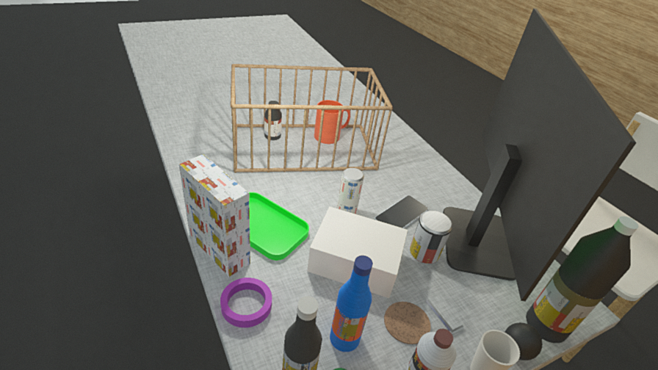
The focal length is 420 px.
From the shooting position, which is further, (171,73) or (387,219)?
(171,73)

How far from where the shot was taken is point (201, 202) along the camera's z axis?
841 millimetres

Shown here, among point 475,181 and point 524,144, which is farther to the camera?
point 475,181

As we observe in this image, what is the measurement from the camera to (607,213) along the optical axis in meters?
1.730

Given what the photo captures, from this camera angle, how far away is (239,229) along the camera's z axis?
33.08 inches

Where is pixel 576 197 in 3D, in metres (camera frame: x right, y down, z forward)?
(0.376, 0.019, 0.637)

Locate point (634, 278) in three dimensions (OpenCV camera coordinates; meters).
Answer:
(1.068, 0.327, 1.467)

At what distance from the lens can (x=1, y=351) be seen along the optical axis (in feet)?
4.898

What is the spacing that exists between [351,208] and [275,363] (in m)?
0.416

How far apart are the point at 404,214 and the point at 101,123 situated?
2.244 m

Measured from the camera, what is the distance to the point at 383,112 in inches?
46.32

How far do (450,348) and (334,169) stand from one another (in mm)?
634

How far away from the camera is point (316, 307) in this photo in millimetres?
605

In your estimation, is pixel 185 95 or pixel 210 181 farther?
pixel 185 95

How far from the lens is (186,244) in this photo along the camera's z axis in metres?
1.950

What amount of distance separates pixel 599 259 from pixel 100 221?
2.011m

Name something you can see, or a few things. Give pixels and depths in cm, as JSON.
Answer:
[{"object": "bottle", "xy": [275, 122], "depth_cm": 127.3}, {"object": "coaster", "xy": [406, 322], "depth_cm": 86.3}, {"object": "tray", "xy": [274, 228], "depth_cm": 102.4}]

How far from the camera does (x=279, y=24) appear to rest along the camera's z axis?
6.813ft
